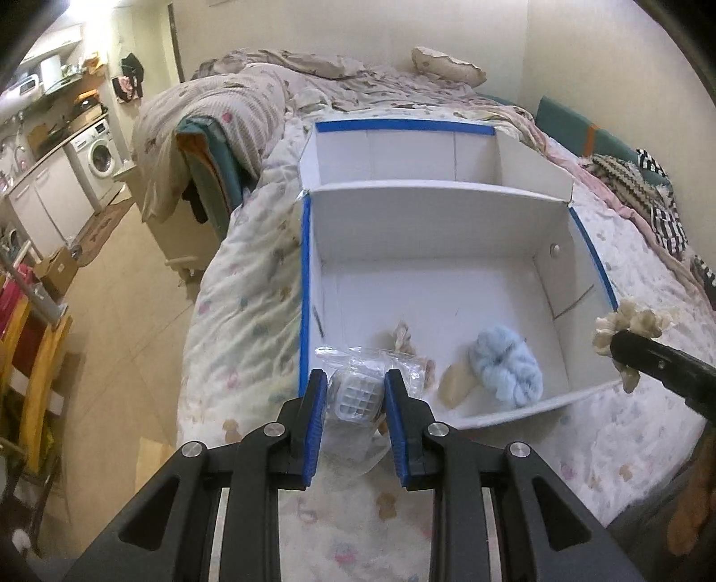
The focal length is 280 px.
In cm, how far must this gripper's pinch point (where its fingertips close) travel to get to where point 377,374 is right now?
1.6

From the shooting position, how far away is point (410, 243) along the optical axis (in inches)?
13.49

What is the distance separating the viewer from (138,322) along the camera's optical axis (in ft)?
3.03

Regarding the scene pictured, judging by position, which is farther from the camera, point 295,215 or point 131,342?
point 131,342

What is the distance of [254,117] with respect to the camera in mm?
467

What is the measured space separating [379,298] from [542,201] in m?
0.25

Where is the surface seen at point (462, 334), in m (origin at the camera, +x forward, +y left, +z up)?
(0.319, -0.132, -0.036)

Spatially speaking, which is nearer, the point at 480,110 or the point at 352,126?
the point at 352,126

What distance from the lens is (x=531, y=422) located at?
10.24 inches

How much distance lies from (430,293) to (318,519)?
0.968 feet

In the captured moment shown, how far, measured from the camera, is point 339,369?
11.7 centimetres

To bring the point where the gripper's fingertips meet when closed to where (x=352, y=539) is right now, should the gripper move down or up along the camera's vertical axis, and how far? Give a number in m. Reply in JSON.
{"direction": "down", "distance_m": 0.189}

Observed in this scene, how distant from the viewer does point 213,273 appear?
1.213 ft

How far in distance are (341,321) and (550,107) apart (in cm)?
165.1

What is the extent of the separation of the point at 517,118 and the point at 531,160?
0.79 m

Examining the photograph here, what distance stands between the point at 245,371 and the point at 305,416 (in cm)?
25.0

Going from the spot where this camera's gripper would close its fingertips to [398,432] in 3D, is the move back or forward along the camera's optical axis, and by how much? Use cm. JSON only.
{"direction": "back", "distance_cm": 4.9}

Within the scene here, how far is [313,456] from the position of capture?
77 millimetres

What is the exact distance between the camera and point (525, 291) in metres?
0.34

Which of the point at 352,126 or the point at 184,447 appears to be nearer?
the point at 184,447

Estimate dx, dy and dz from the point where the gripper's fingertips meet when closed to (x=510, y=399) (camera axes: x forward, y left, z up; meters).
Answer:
(0.106, -0.158, -0.061)

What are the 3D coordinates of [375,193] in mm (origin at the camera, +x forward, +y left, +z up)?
(269, -20, 115)

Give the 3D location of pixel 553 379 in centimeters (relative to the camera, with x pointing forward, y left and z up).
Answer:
(28.5, -26.1, -9.8)

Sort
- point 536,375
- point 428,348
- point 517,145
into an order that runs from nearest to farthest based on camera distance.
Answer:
1. point 536,375
2. point 428,348
3. point 517,145

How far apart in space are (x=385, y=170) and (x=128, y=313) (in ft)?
4.05

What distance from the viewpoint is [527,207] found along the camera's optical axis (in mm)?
280

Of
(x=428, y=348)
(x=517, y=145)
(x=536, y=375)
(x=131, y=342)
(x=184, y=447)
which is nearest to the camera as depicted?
(x=184, y=447)
